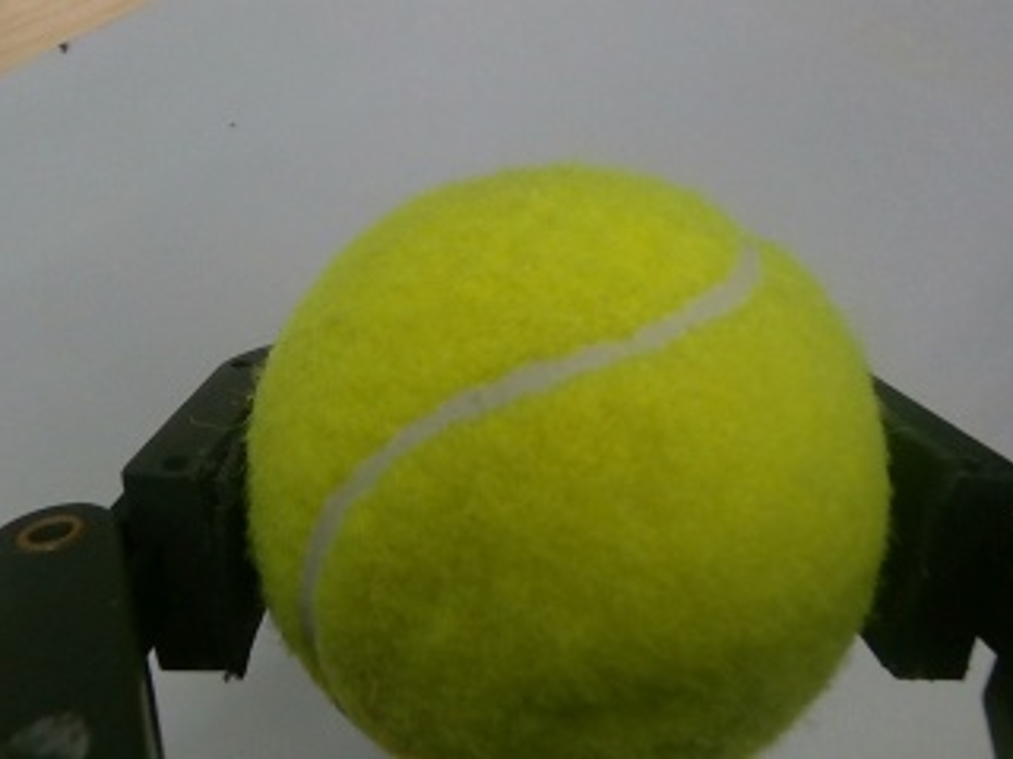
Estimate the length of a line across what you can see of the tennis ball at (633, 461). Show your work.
Actual size ~ 6.4 cm
Edge pixels: (248, 461), (887, 461)
Apparent size = 887 - 248 = 639 px
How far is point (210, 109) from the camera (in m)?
0.213
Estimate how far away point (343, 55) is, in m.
0.227
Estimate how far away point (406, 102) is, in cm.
22.6
